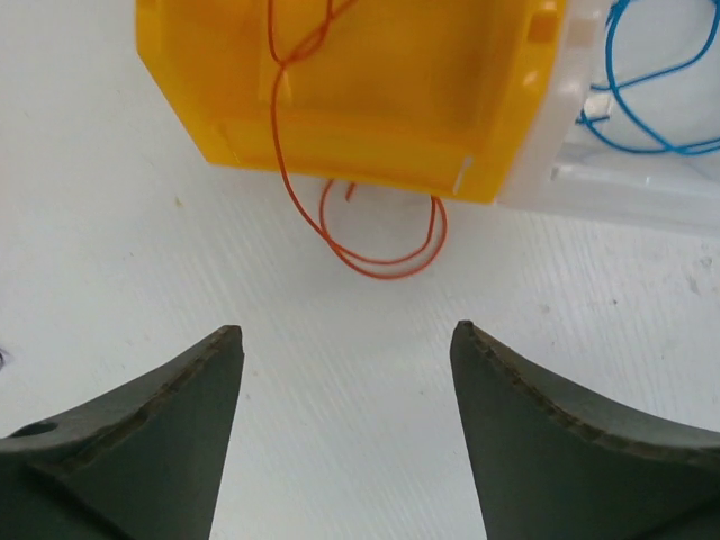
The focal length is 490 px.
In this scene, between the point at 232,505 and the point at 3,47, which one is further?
the point at 232,505

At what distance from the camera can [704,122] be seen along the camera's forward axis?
197 millimetres

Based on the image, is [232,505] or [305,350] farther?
[232,505]

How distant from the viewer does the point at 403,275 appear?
237 mm

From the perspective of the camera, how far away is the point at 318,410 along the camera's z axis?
10.62 inches

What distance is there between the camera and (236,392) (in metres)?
0.139

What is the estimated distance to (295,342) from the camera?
25.9 cm

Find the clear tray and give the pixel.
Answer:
(660, 186)

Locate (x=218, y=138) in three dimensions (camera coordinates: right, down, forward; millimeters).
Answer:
(-54, -50, 184)

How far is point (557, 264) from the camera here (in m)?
0.225

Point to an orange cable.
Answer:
[386,277]

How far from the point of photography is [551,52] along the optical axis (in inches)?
5.15

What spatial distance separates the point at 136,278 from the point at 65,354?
0.076 meters

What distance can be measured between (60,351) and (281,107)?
0.663 ft

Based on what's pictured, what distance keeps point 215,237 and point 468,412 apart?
0.541 feet

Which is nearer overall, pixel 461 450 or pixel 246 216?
pixel 246 216

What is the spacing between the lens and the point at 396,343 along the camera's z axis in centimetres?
25.0

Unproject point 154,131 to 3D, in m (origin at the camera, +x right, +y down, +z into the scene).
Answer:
(-0.101, -0.068, 0.235)

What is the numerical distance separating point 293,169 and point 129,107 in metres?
0.101

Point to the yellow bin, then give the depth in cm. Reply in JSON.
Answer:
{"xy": [357, 79], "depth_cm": 21.2}
